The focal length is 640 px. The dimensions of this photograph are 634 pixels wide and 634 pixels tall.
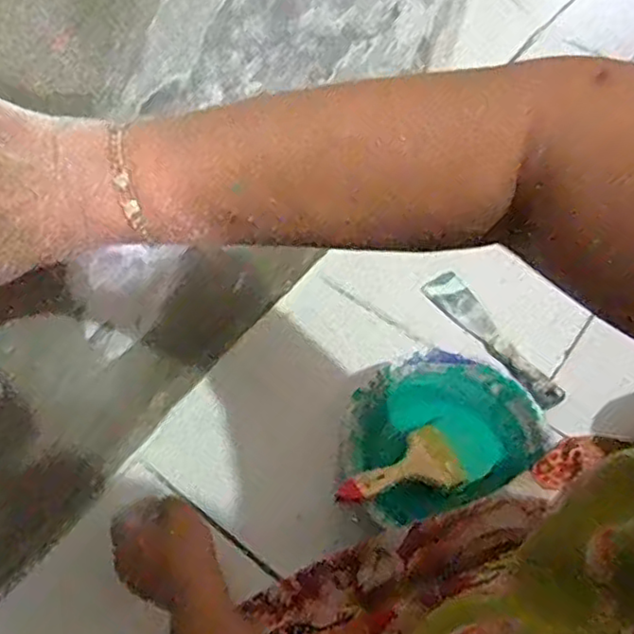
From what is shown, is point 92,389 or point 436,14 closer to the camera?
point 92,389

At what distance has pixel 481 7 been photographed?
1068 millimetres

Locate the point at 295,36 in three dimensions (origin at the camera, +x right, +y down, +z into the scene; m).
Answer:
(-0.016, -0.216, 0.493)

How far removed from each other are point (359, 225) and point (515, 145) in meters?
0.08

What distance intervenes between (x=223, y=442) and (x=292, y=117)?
0.47 m

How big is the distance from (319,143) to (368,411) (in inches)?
16.24

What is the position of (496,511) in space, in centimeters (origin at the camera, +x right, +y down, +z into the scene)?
(16.6, 18.0, 59.2)

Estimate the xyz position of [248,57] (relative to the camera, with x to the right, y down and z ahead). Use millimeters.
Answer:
(-49, -186, 459)

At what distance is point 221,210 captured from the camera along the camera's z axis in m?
0.29

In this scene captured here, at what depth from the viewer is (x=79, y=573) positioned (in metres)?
0.66

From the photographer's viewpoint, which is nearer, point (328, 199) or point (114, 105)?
point (328, 199)

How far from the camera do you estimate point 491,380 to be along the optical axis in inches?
26.40

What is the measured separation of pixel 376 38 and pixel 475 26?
56.4cm

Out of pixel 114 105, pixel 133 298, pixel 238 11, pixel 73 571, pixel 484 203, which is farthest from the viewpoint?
pixel 73 571

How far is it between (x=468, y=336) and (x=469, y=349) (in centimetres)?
1.7

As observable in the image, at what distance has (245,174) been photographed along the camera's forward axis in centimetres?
28.1

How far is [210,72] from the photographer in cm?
43.2

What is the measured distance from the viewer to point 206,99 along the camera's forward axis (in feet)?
1.45

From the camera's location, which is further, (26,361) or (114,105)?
(26,361)

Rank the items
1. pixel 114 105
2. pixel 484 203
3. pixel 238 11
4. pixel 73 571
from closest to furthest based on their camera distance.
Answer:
pixel 484 203
pixel 114 105
pixel 238 11
pixel 73 571

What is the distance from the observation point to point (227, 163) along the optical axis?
279mm

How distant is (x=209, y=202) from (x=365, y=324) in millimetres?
493

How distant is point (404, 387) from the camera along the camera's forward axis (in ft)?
2.20
